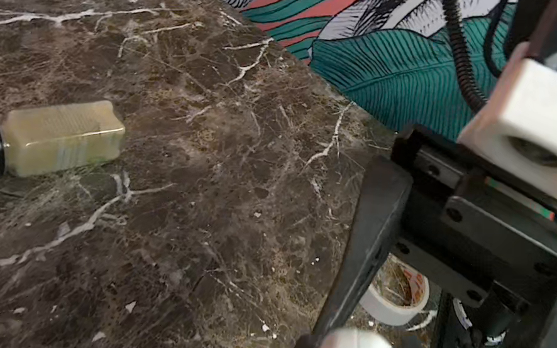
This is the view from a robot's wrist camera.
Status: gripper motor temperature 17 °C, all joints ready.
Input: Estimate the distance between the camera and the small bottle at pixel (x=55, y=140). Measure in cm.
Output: 39.6 centimeters
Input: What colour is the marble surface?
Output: Dark brown with pale veins
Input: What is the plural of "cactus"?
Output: Cacti or cactuses
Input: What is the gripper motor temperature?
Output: 17 °C
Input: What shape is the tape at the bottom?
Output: A round ring
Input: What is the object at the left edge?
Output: It is a small bottle of yellowish liquid lying on its side.
